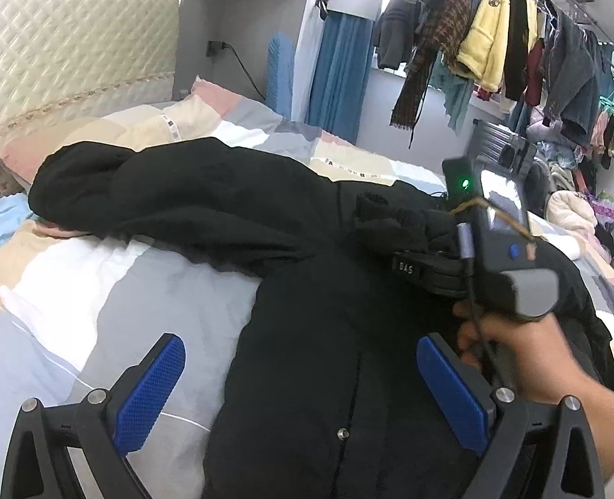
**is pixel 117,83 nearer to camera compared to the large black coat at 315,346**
No

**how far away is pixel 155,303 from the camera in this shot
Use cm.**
25.0 cm

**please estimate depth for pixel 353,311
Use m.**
0.260 m

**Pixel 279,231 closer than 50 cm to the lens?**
Yes

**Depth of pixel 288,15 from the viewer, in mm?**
1079 mm

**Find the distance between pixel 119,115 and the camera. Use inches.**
20.2 in

